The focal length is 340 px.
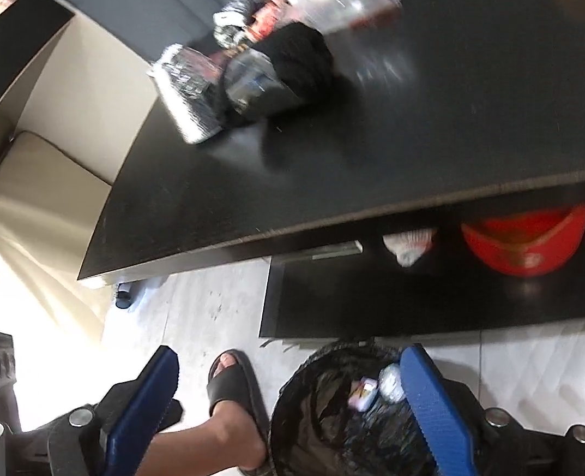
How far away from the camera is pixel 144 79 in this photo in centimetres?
65.9

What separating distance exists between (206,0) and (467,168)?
0.572m

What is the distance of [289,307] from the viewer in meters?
0.593

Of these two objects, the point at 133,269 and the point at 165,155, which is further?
the point at 165,155

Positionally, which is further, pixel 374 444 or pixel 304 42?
pixel 374 444

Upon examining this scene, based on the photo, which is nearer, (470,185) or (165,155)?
(470,185)

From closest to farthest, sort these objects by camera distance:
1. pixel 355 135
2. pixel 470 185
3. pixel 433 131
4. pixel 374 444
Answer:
pixel 470 185
pixel 433 131
pixel 355 135
pixel 374 444

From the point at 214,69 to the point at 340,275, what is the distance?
1.299ft

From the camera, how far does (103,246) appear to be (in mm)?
343

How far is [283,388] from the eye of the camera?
40.6 cm

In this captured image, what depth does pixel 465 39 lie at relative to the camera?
0.170 meters

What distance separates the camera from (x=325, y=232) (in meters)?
0.173

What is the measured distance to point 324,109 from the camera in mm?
213

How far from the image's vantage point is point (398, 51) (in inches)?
7.90

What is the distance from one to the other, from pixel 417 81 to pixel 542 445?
0.190m

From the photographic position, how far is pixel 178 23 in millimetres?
520

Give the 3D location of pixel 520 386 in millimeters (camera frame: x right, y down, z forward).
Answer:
(335, 206, 368)

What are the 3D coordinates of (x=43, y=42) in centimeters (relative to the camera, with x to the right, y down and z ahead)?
(-46.5, -38.5, 42.3)

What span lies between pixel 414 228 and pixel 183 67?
0.220 m

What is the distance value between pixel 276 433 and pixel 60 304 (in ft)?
2.720

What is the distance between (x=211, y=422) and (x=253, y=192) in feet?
1.562

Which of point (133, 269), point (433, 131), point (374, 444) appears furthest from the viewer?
point (374, 444)

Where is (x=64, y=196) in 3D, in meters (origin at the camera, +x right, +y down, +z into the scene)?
(-0.704, -0.142, 0.863)
